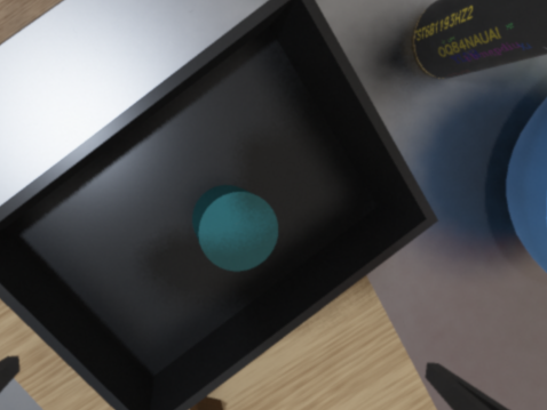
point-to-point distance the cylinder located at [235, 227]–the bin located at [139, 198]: 0.08 meters.
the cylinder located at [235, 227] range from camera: 0.23 meters.
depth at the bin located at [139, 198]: 0.25 meters.
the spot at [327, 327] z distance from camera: 0.31 meters.
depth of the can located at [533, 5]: 0.21 meters.
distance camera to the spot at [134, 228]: 0.26 meters.
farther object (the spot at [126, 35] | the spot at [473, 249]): The spot at [473, 249].
